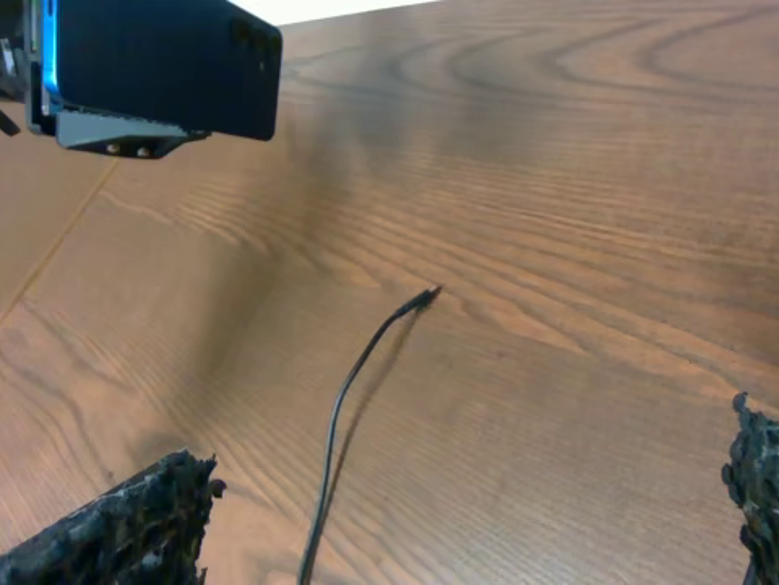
From the end effector fingertips to the phone it is eleven inches.
